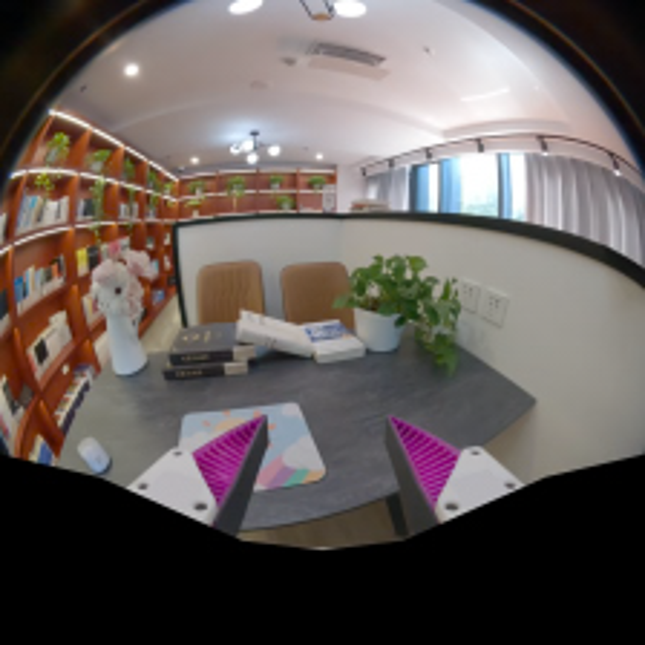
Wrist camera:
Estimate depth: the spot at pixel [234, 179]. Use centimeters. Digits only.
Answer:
387.5
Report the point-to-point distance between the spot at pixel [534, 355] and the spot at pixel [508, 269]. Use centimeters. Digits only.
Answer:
24.8
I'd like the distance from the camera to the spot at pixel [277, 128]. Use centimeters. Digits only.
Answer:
226.8
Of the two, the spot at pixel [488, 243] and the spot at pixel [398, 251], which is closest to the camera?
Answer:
spot at pixel [488, 243]
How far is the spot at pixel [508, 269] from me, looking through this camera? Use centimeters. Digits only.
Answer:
54.4
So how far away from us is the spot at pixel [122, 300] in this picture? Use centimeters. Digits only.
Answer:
46.7
